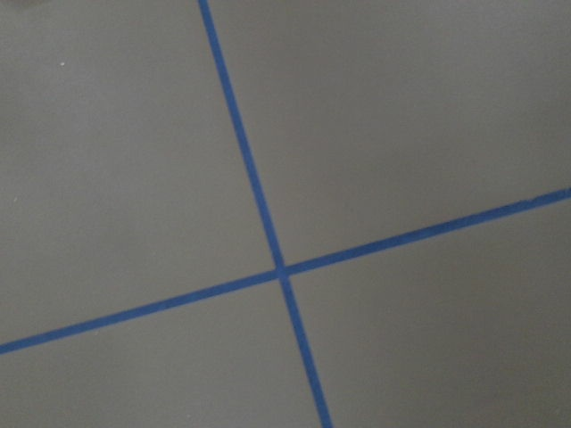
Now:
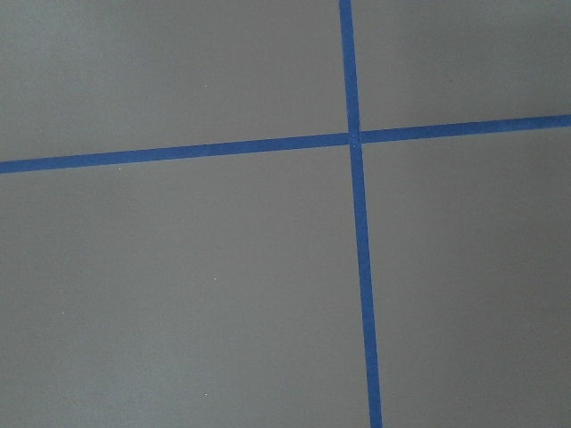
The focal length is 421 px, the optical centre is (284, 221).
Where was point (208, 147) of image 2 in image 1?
[163, 302]
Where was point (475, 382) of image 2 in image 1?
out of view
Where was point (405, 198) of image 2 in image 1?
[335, 317]
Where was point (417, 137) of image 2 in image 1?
[334, 262]
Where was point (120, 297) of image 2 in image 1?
out of view
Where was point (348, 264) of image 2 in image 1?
[297, 386]
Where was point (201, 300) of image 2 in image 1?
out of view
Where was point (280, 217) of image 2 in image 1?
[231, 352]
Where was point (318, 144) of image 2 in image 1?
[252, 283]
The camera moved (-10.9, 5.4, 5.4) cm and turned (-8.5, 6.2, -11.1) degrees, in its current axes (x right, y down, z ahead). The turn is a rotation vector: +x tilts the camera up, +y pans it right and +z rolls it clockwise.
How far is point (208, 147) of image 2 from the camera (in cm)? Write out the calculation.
Same point in image 1: (163, 302)
Lens distortion: small
With the camera's turn undone = (163, 302) rotated by (8.5, -6.2, 11.1) degrees = (106, 211)
Disparity in x = 106 - 208 = -102 px
Pixels from centre = 106 - 284 = -178 px
Depth = (focal length × move right - pixels from centre × move ahead) / disparity = (421 × (-10.9) - (-178) × 5.4) / (-102) = (-4588.9 - (-961.2)) / (-102) = -3627.7 / (-102) = 35.6 cm
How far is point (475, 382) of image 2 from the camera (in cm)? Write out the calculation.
Same point in image 1: out of view, so can't triangulate
Depth ≈ 35.4 cm
